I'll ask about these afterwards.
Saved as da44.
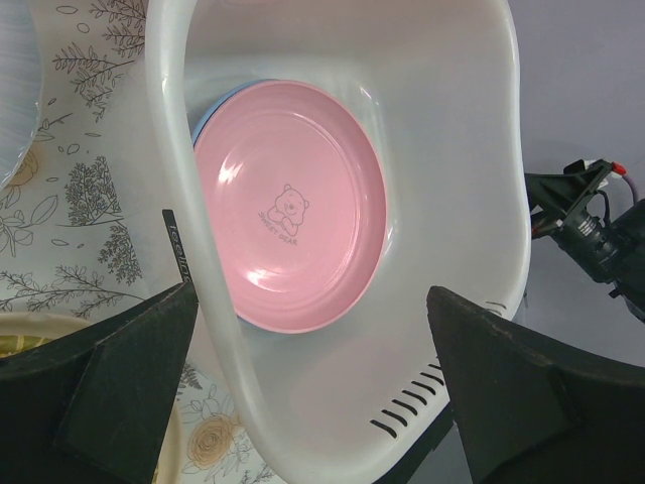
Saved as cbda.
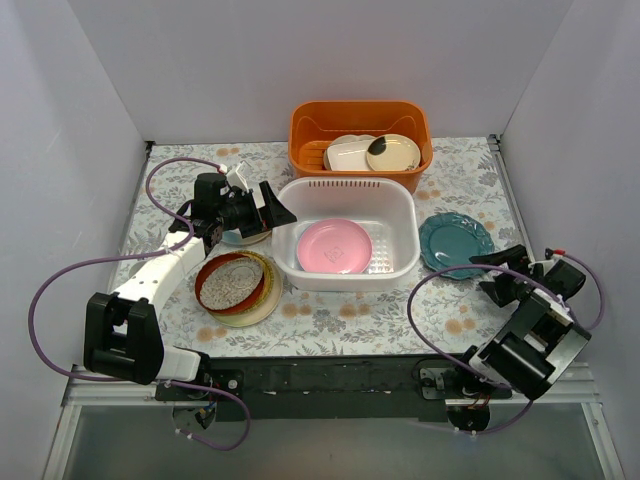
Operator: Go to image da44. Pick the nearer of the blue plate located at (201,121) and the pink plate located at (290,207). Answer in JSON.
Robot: {"value": "blue plate"}
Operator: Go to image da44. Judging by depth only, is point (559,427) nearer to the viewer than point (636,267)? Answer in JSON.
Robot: {"value": true}
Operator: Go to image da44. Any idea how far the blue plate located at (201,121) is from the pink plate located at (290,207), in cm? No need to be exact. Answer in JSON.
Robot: {"value_cm": 10}
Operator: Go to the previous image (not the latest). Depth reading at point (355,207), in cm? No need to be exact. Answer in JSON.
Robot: {"value_cm": 38}
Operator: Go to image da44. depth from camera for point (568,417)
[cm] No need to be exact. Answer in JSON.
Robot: {"value_cm": 7}
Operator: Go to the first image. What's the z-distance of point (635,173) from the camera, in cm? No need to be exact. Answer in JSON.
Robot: {"value_cm": 61}
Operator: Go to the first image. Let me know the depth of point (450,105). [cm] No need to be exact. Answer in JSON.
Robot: {"value_cm": 38}
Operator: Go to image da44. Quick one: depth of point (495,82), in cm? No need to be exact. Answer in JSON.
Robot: {"value_cm": 35}
